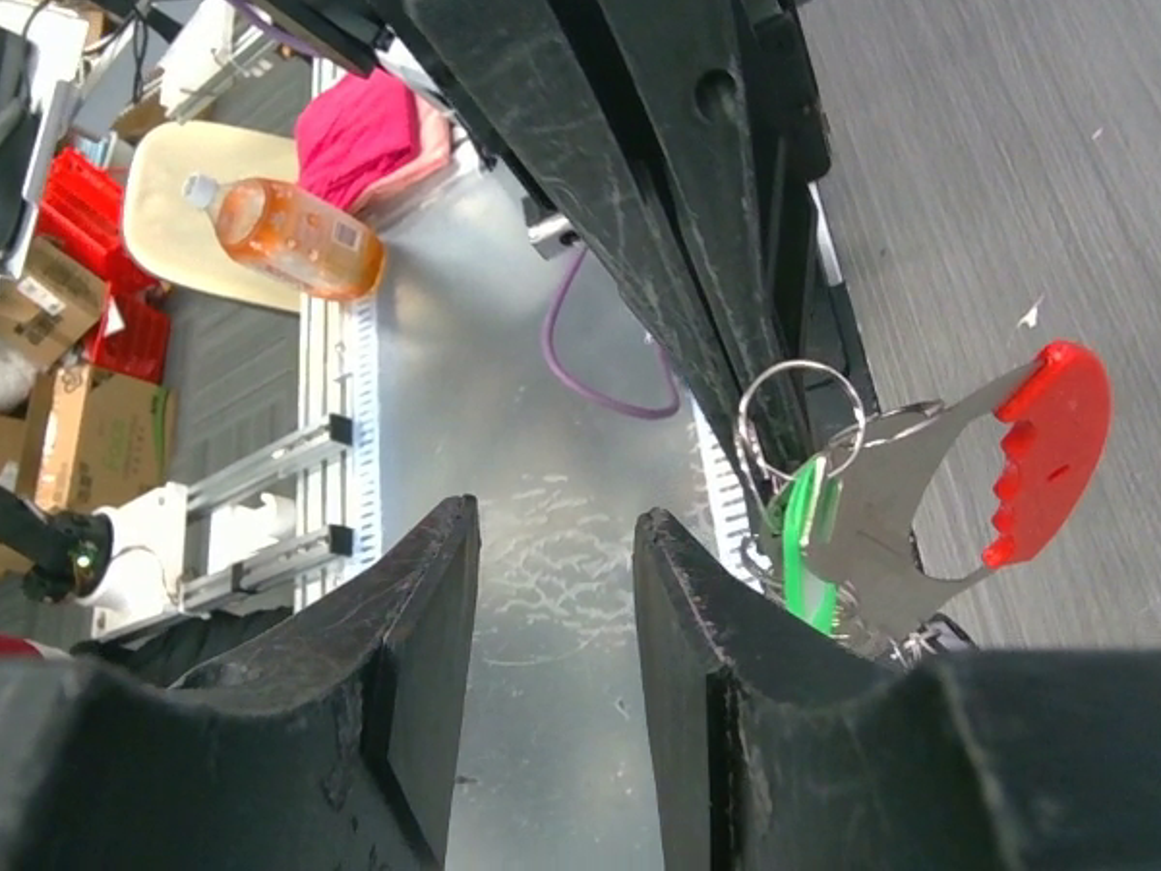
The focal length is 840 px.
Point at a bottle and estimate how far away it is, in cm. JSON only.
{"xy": [287, 233], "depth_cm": 79.3}
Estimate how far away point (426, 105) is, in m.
0.886
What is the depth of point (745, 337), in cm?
16.0
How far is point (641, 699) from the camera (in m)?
0.583
